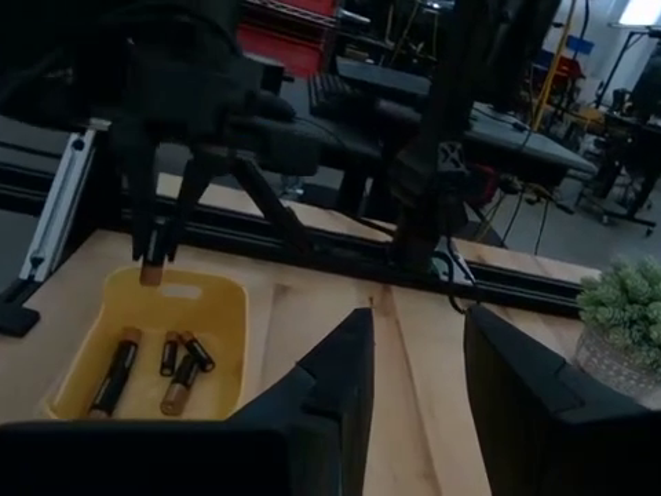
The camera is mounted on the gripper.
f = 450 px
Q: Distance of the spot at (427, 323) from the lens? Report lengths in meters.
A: 0.489 meters.
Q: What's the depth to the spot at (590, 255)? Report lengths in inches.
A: The spot at (590, 255) sits about 119.9 inches away.
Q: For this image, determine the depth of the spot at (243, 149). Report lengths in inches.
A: Roughly 11.4 inches from the viewpoint.
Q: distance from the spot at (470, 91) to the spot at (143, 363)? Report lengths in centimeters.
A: Roughly 38.3 centimeters.
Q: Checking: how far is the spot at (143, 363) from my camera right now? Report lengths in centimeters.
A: Around 35.0 centimeters.
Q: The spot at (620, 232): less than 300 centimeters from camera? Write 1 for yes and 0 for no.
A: 0
